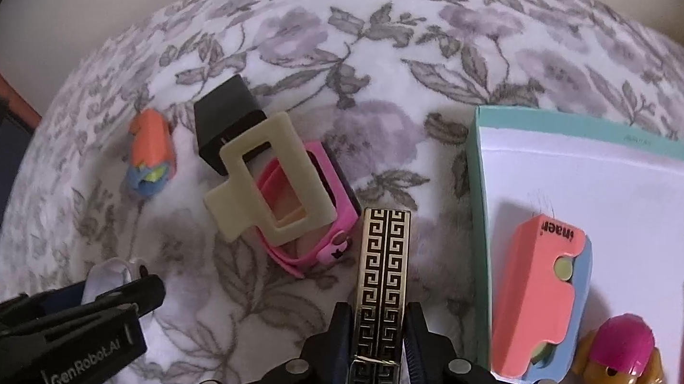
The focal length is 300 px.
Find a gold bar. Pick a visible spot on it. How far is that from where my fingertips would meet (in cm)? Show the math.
Where the fingertips would meet: pixel (376, 314), depth ≈ 12.9 cm
Gold bar: pixel (381, 294), depth ≈ 11.6 cm
Forward = object depth - fingertip depth = 11.6 - 12.9 = -1.3 cm
Right of the fingertips ≈ 0.2 cm
Down from the fingertips ≈ -1.2 cm
Total distance = √(forward² + right² + down²) = √((-1.3)² + 0.2² + (-1.2)²) = 1.8 cm
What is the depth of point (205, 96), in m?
0.150
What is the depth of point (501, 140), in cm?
13.9
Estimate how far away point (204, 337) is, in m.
0.132
